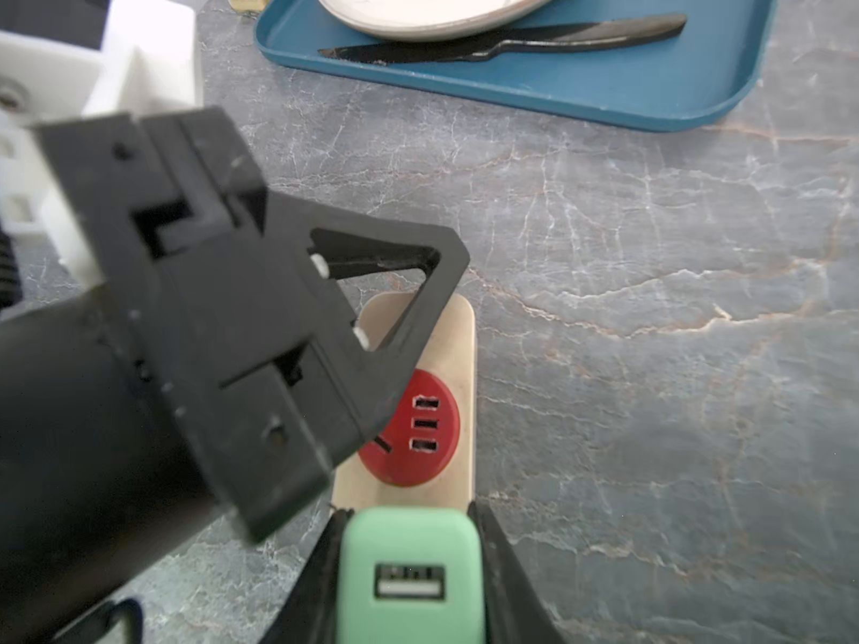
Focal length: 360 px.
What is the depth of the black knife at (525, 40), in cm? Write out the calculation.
Actual size ≈ 20.0 cm
Edge pixels: (337, 59), (683, 26)
Size in the image = √((683 − 337)² + (59 − 26)²) = 348 px
Depth = focal length × actual size / size in the image = 360 × 20.0 / 348 = 20.7 cm
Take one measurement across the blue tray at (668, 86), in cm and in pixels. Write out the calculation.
Actual size ≈ 26.9 cm
Edge pixels: (287, 65), (759, 65)
Size in the image = 759 − 287 = 472 px
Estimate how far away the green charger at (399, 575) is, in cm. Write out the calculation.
Actual size ≈ 2.7 cm
Edge pixels: (338, 575), (482, 575)
Size in the image = 482 − 338 = 144 px
Depth = focal length × actual size / size in the image = 360 × 2.7 / 144 = 6.8 cm
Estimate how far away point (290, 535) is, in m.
0.146
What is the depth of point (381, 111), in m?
0.224
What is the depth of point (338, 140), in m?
0.223
